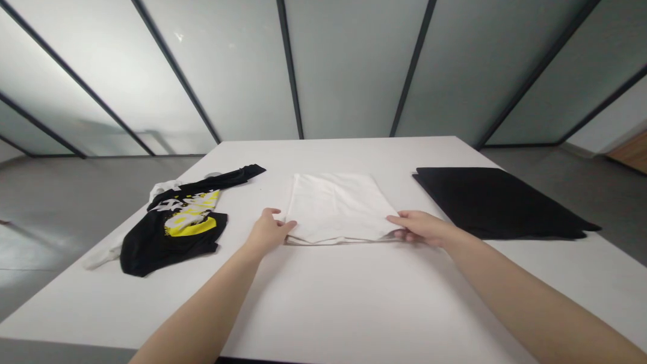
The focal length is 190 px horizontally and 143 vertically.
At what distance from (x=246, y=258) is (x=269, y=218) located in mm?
128

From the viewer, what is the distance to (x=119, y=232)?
0.47 m

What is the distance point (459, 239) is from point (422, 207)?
0.19 meters

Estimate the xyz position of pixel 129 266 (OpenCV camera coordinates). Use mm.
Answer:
(-442, 255, 387)

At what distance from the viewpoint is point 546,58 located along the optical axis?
1.57 meters

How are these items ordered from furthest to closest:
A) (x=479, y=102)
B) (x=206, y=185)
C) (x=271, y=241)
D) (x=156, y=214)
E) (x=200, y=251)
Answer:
(x=479, y=102) > (x=206, y=185) > (x=156, y=214) > (x=200, y=251) > (x=271, y=241)

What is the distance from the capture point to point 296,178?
2.178ft

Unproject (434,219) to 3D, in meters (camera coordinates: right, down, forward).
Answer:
(0.228, 0.105, 0.388)

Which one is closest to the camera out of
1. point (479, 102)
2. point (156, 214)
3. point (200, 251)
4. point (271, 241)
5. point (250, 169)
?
point (271, 241)

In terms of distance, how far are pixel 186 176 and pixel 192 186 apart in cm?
15.5

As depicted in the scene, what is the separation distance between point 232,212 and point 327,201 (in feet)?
0.94

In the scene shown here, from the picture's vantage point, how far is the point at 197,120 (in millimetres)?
2069

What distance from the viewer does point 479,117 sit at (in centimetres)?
205.7

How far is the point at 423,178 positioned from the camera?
0.66 meters

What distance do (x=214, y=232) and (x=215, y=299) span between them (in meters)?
0.24

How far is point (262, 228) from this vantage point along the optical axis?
0.39 m

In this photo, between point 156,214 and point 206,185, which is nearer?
point 156,214

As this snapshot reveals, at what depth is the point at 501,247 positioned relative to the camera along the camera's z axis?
42.9 cm

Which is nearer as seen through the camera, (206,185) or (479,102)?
(206,185)

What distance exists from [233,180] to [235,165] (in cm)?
14.9

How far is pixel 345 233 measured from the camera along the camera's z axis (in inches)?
17.45

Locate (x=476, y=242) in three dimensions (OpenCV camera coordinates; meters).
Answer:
(0.271, 0.144, 0.334)

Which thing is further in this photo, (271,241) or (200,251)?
(200,251)
